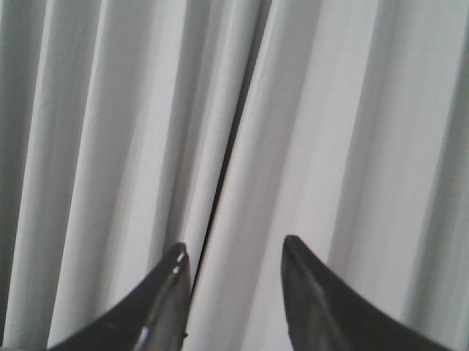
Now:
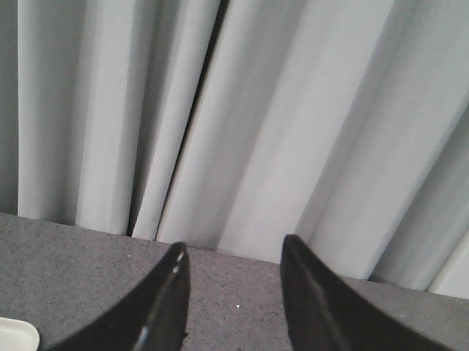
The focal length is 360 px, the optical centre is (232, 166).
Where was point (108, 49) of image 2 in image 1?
[140, 197]
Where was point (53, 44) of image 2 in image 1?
[98, 197]
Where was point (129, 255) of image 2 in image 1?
out of view
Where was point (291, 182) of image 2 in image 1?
hidden
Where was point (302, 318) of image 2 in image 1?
on the gripper
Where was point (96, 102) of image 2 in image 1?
[128, 240]
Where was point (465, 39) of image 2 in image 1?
[413, 166]
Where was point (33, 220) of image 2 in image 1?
out of view
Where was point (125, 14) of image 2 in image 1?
[154, 171]
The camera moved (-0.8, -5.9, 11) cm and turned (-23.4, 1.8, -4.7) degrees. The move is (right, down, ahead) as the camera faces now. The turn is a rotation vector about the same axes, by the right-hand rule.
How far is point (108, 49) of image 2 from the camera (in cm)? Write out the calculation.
Same point in image 1: (140, 197)
Lens distortion: small
Corrected for the turn = (140, 197) rotated by (23.4, -1.8, 4.7) degrees = (126, 37)
Parallax in x = 126 - 108 = 18 px
Pixels from centre = 126 - 232 = -106 px
Depth = (focal length * move right - pixels from centre * move ahead) / parallax = (360 * (-0.8) - (-106) * 11) / 18 = (-288 - (-1166)) / 18 = 878 / 18 = 48.8 cm
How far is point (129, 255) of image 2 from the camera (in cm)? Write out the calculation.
Same point in image 1: out of view, so can't triangulate
Depth ~ 60.4 cm
